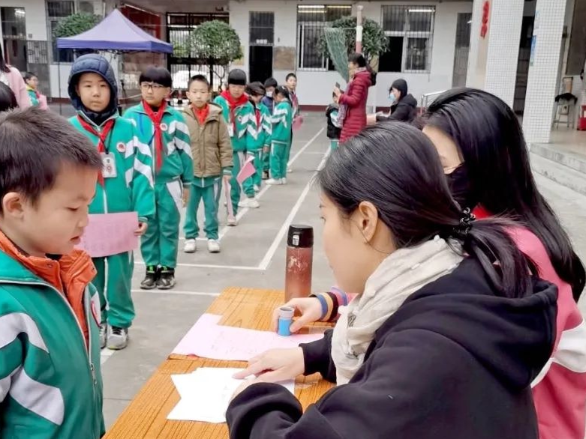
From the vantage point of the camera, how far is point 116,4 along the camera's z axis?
20.0 meters

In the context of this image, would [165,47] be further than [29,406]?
Yes

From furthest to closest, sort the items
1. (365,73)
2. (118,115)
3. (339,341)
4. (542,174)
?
(542,174), (365,73), (118,115), (339,341)

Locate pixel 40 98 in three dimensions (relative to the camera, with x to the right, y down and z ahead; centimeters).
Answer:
(-283, -136, 688)

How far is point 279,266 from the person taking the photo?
484cm

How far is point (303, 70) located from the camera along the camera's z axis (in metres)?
20.1

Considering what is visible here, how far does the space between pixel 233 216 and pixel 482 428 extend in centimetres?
557

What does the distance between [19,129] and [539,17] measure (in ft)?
33.6

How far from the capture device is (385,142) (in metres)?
0.93

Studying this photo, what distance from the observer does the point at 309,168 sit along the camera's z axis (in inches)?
399

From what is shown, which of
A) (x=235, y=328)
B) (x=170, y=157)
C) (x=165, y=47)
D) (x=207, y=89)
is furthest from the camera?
(x=165, y=47)

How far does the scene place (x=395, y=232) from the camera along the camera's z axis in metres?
0.93

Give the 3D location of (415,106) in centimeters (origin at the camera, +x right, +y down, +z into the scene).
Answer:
(140, -129, 714)

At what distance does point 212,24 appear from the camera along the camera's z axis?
16791mm

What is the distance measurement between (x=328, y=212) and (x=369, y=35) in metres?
16.4

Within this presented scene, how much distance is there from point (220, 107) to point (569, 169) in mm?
5165

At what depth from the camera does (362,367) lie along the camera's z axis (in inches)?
33.6

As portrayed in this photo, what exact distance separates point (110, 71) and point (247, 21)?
18.0 meters

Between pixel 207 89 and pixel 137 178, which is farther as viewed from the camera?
pixel 207 89

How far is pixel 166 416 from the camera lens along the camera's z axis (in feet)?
4.13

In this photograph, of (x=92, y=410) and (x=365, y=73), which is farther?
(x=365, y=73)

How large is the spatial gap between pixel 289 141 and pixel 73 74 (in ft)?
20.4

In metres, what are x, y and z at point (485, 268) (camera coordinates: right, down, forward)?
(0.28, 0.07, 0.90)
